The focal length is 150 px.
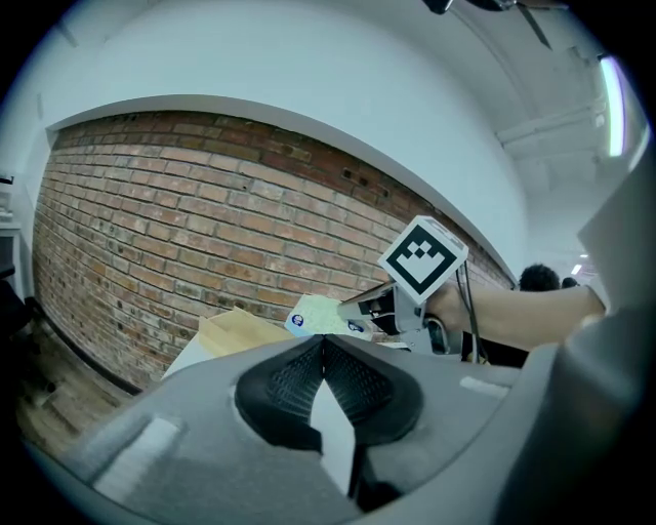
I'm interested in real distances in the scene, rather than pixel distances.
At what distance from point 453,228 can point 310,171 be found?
0.895 m

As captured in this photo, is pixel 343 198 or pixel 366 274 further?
pixel 366 274

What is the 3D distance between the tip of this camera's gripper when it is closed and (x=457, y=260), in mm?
122

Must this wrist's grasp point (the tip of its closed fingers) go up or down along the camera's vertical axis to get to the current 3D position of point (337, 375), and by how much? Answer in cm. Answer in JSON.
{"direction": "down", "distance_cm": 2.4}

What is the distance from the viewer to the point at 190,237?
426 mm

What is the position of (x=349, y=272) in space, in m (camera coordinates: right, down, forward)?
(0.088, 0.045, 0.605)

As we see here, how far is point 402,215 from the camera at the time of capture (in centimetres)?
65.8

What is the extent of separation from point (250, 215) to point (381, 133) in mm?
543

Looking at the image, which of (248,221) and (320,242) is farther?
(320,242)

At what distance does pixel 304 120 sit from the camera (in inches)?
15.04

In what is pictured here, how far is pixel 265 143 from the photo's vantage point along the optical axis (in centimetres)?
46.4

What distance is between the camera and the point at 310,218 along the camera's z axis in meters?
0.541

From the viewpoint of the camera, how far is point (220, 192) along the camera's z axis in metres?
0.443

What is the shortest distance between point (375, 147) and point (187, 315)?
0.893 metres

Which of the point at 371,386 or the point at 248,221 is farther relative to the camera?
the point at 248,221

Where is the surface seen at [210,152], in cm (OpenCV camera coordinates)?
(-41.6, -39.1, 41.0)

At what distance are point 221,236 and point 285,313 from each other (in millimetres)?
351

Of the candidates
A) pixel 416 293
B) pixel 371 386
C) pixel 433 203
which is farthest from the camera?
pixel 433 203

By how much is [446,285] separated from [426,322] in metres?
0.047

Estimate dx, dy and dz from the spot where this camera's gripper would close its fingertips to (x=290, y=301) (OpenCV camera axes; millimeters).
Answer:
(-140, 97, 438)

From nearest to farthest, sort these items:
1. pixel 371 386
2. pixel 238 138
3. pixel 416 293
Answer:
pixel 371 386 < pixel 416 293 < pixel 238 138

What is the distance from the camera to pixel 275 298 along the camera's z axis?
531 millimetres

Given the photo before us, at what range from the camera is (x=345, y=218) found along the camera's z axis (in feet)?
1.904

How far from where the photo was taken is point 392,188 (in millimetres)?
629

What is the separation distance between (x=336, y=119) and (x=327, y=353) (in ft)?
1.940

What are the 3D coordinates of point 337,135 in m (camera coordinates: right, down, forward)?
(0.037, -0.411, 0.427)

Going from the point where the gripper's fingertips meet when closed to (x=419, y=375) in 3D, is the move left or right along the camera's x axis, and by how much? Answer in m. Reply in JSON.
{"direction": "right", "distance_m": 0.034}
